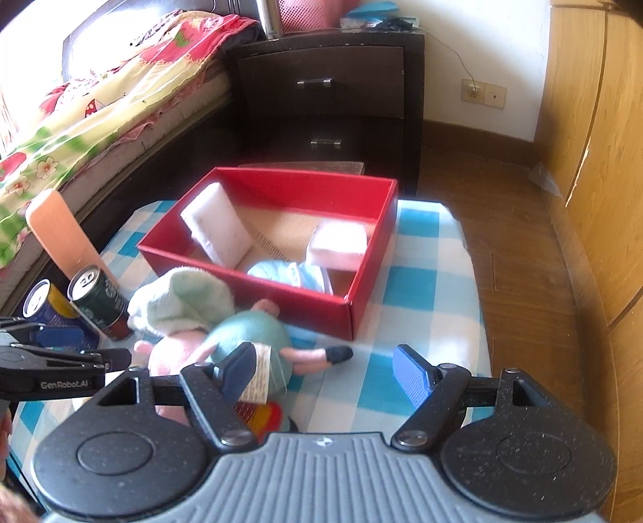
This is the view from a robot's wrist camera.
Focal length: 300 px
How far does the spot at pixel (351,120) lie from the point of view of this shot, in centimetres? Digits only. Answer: 70
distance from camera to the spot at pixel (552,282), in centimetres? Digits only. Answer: 58
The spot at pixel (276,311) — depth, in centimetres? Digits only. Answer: 28
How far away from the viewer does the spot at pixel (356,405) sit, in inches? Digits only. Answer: 10
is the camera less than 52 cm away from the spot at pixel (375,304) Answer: Yes
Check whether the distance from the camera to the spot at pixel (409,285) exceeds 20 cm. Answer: Yes
